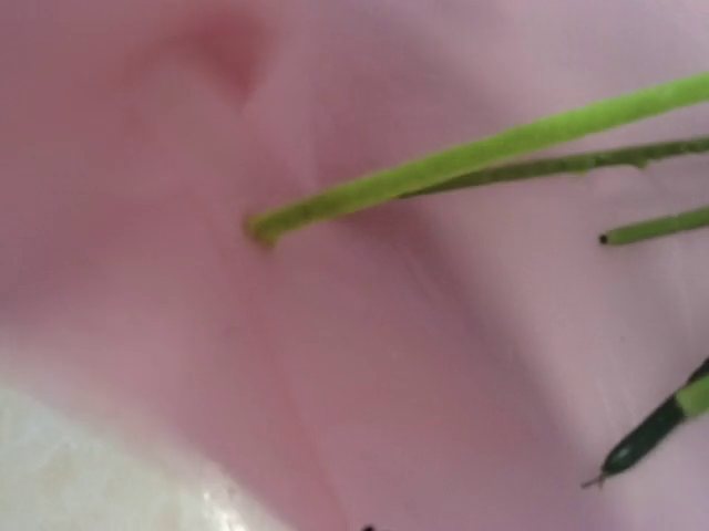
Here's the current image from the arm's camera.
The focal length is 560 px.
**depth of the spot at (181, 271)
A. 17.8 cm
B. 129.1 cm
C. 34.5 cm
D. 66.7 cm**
A

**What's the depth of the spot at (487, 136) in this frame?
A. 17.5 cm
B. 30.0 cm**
A

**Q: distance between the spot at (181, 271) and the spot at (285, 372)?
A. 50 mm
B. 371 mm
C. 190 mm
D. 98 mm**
A

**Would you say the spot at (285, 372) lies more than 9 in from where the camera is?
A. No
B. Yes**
A

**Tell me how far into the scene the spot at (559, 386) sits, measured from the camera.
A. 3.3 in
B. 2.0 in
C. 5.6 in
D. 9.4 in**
C

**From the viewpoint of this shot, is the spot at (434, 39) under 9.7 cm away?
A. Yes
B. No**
B

